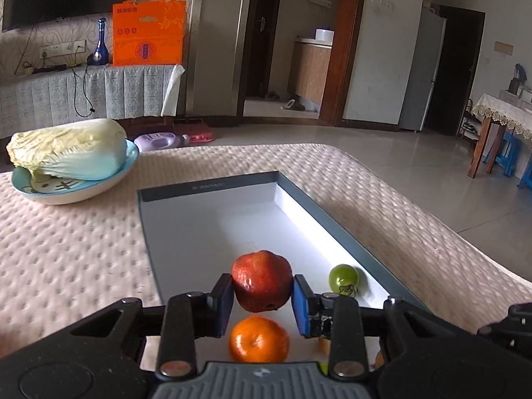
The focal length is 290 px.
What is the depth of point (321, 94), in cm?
283.7
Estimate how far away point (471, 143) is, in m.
3.239
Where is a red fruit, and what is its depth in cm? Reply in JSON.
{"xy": [261, 280], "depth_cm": 14.1}
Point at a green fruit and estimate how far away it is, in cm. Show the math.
Position in the image: (343, 278)
Opposite edges: (328, 276), (359, 283)
Apparent size = √((359 - 328)² + (283 - 276)²) = 32 px
Physical size ≈ 2.7 cm
Depth = focal length · physical size / apparent size = 290 · 2.7 / 32 = 24.5 cm
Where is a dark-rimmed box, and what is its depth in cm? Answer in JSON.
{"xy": [207, 186], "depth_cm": 32.4}
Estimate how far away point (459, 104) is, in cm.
321.2
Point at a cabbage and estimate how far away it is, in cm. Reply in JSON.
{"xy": [71, 149], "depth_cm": 31.6}
